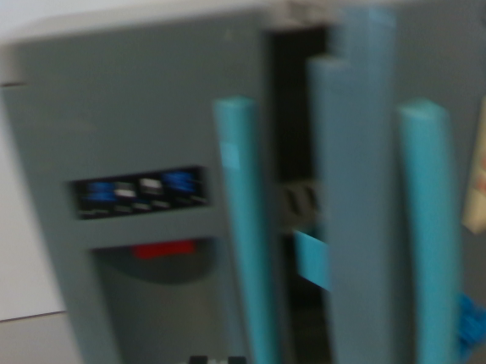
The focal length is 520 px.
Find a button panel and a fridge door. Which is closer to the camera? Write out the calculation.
Button panel: at (140, 193), depth: about 33.6 cm
Fridge door: at (359, 201), depth: about 27.0 cm
Compare the depths: 27.0 < 33.6
Closer to the camera: fridge door
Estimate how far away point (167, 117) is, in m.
0.314
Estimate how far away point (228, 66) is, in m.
0.300
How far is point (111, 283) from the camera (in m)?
0.379
